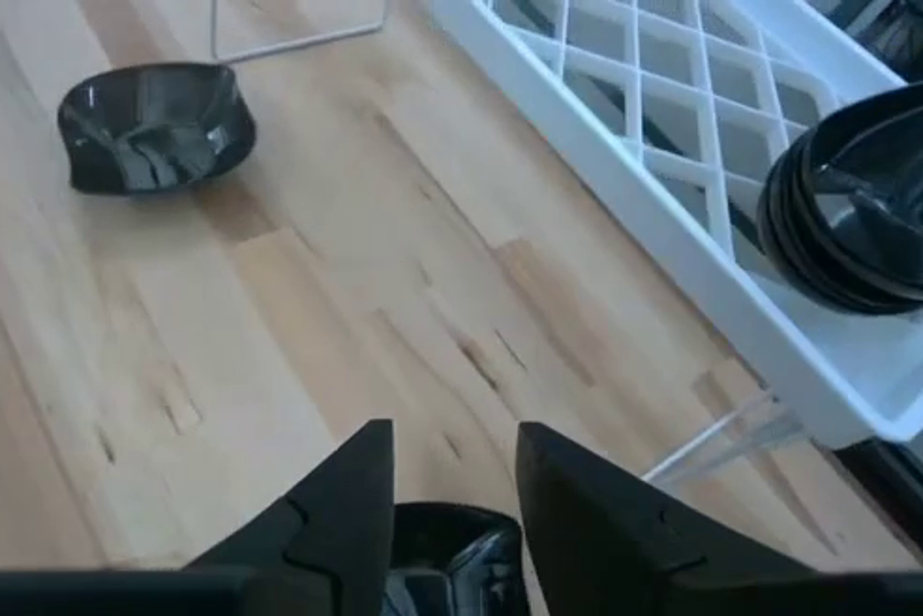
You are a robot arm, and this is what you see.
<question>how far do my fingers have to go to hit the white lattice tray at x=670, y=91, each way</question>
<answer>74 millimetres right / 62 millimetres up / 108 millimetres forward</answer>
